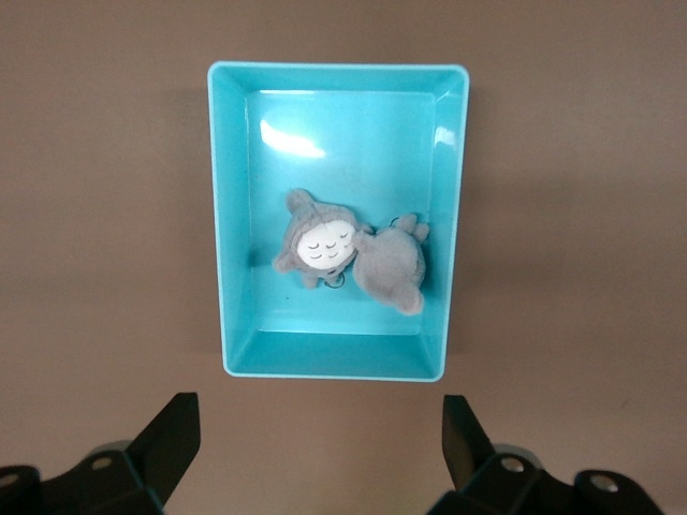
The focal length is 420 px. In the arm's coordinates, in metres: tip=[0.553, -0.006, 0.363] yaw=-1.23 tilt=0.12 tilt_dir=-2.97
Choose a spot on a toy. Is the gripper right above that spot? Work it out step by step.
Toy: at (348, 258)
Where the gripper would land: (343, 260)
Error right in the image ≈ 0.006 m
Error up in the image ≈ 0.001 m
Image right, in the arm's axes = (cos(yaw), sin(yaw)) = (cos(-1.23), sin(-1.23)) = (0.334, -0.942)
Image up, in the arm's axes = (-sin(yaw), cos(yaw)) = (0.942, 0.334)
Move = error right × image right + error up × image up = 0.006 × (0.334, -0.942) + 0.001 × (0.942, 0.334) = (0.003, -0.005) m
Target = tip + move = (0.553, -0.006) + (0.003, -0.005) = (0.556, -0.011) m
Distance to move = √(0.003² + (-0.005)²) = 0.006 m
Lined up (within 0.02 m)? 0.006 < 0.02, so yes
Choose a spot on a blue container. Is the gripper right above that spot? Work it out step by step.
Blue container: at (221, 216)
Where the gripper would land: (343, 260)
Error right in the image ≈ -0.121 m
Error up in the image ≈ 0.056 m
Image right, in the arm's axes = (cos(yaw), sin(yaw)) = (cos(-1.23), sin(-1.23)) = (0.334, -0.942)
Image up, in the arm's axes = (-sin(yaw), cos(yaw)) = (0.942, 0.334)
Move = error right × image right + error up × image up = -0.121 × (0.334, -0.942) + 0.056 × (0.942, 0.334) = (0.012, 0.133) m
Target = tip + move = (0.553, -0.006) + (0.012, 0.133) = (0.565, 0.127) m
Distance to move = √(0.012² + 0.133²) = 0.134 m
Lined up (within 0.02 m)? 0.134 ≥ 0.02, so no
